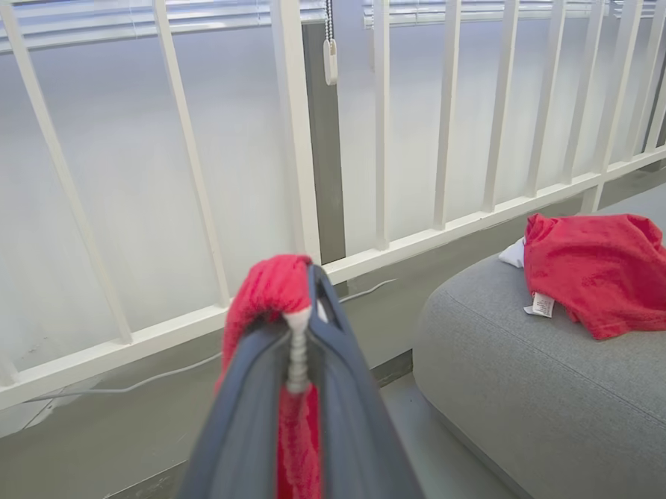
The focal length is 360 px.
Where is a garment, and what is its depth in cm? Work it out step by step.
Position in the image: (606, 271)
Edges: (611, 338), (612, 215)
Size in pixels = sqrt((612 - 611)**2 + (338 - 215)**2) = 123 px
Physical size ~ 15.5 cm
Distance from the camera = focal length * physical size / size in pixels = 360 * 15.5 / 123 = 45.4 cm
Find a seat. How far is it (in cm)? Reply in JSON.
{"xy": [554, 388], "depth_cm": 43.8}
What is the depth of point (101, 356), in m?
0.646
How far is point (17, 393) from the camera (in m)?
0.598
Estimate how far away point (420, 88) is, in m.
1.010
